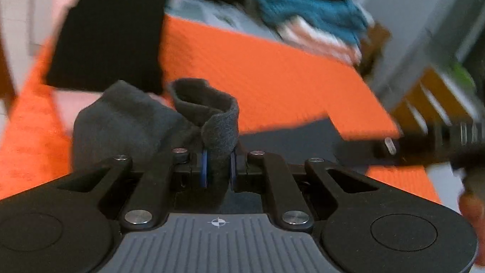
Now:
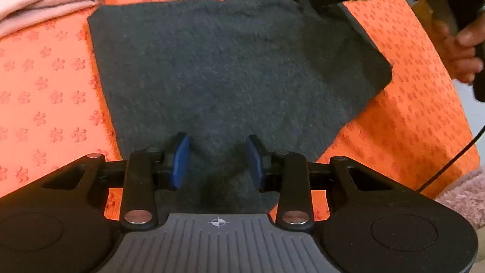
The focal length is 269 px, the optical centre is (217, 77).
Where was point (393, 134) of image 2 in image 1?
hidden
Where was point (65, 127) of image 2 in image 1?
hidden
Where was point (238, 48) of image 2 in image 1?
hidden
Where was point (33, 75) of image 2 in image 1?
hidden
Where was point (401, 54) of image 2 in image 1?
hidden
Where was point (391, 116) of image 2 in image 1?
hidden
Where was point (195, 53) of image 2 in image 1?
hidden
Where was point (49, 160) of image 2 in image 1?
hidden
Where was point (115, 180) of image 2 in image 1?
on the gripper
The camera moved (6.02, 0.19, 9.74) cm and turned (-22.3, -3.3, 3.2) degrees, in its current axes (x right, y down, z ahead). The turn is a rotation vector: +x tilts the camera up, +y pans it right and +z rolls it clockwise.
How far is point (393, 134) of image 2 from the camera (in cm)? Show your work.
Same point in image 1: hidden, so can't triangulate
Depth ≈ 26.0 cm
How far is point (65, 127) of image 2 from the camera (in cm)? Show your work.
Same point in image 1: hidden, so can't triangulate
Depth ≈ 16.4 cm
